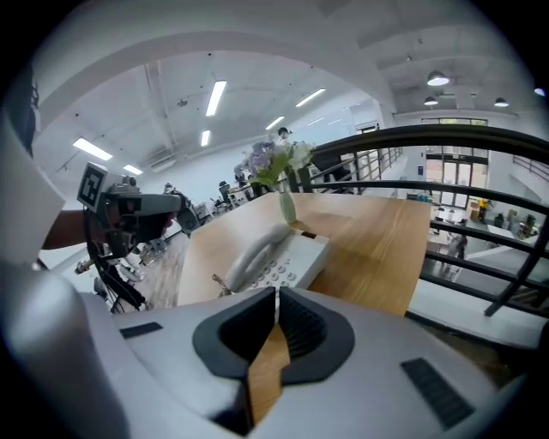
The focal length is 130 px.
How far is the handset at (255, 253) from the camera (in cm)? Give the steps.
Physical span ≈ 19.4 cm
Edge pixels: (227, 286), (282, 224)
Span in the image = √((282 - 227)² + (286 - 224)²) = 83 px
Depth = focal length × physical span / span in the image = 130 × 19.4 / 83 = 30.4 cm
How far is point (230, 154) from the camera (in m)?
5.149
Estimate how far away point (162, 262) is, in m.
2.592
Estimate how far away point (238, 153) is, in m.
5.236
